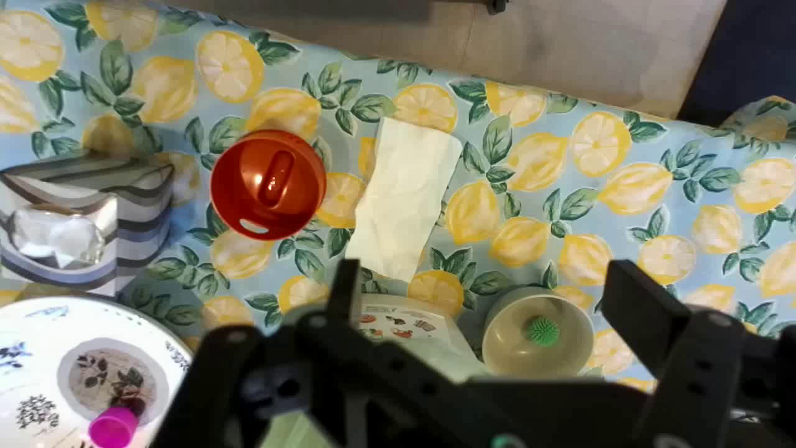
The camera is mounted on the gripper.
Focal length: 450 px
Prompt: width of the red lid at <269, 176> less than 290 millimeters? Reply YES or NO.
Response: YES.

Prompt: The white napkin at <399, 207> wider than 50 millimeters? Reply YES or NO.
Response: YES.

Prompt: In terms of the image's left and right, which way does the white napkin at <399, 207> go to reach the red lid at <269, 176>?
Response: left

